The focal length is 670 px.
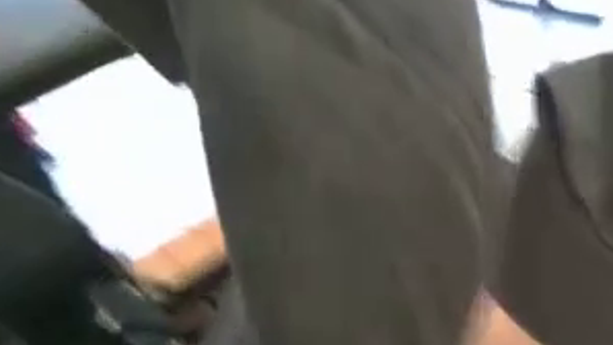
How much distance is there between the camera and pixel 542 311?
0.410 metres

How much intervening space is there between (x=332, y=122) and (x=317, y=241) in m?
0.015

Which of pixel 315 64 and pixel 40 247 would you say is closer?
pixel 315 64

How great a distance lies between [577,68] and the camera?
15.76 inches

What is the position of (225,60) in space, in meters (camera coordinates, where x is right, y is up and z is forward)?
(-0.009, 0.013, 0.086)

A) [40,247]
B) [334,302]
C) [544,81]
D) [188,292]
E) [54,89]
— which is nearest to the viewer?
[334,302]

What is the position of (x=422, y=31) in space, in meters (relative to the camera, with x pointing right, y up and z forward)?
(0.016, 0.019, 0.090)

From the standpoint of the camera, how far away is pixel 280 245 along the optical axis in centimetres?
8.5

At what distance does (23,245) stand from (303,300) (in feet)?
1.358

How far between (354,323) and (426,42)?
39mm

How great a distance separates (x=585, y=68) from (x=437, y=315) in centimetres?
36.2

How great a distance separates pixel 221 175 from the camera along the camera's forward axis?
0.087m

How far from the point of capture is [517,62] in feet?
9.441

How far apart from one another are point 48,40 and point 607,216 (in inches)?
29.22

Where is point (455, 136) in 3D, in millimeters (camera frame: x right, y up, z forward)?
(20, 5, 90)

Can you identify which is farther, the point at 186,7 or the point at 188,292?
the point at 188,292

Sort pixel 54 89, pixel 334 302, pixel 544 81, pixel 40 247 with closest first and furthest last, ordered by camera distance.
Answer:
pixel 334 302, pixel 544 81, pixel 40 247, pixel 54 89

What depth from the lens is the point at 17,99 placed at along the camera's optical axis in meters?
0.868

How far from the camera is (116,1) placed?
109mm

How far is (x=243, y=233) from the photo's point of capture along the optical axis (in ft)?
0.281

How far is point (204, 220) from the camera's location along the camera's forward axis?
0.711 metres

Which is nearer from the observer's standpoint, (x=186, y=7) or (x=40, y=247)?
(x=186, y=7)

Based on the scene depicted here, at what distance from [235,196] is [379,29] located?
2.8 centimetres
